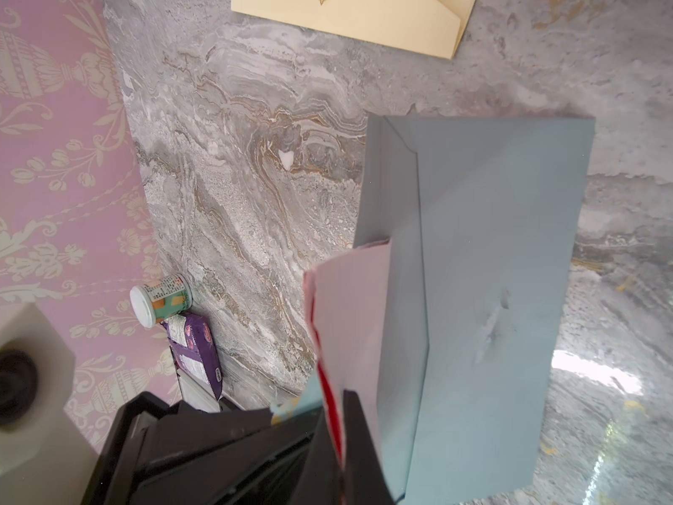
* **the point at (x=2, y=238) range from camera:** 44 centimetres
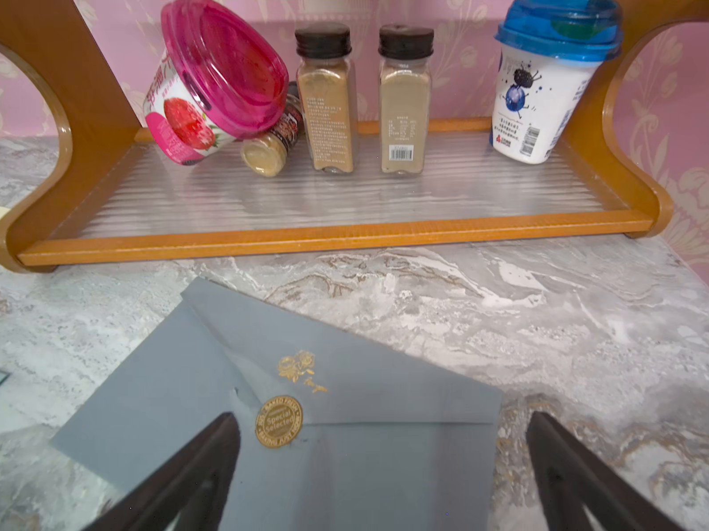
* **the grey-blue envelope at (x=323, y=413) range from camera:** 17 centimetres
